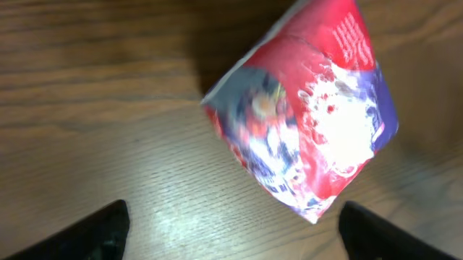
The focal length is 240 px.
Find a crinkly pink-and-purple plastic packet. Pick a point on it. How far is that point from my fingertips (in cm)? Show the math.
Where the fingertips would meet: at (230, 213), depth ~ 9.5 cm
Crinkly pink-and-purple plastic packet: at (299, 105), depth ~ 13.2 cm
Forward = object depth - fingertip depth = 13.2 - 9.5 = 3.7 cm
Right of the fingertips ~ 3.8 cm
Down from the fingertips ~ -4.7 cm
Distance = sqrt(forward**2 + right**2 + down**2) = sqrt(3.7**2 + 3.8**2 + (-4.7)**2) = 7.1 cm
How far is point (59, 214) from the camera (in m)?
0.182
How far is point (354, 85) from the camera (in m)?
0.139
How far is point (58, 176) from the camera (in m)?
0.175
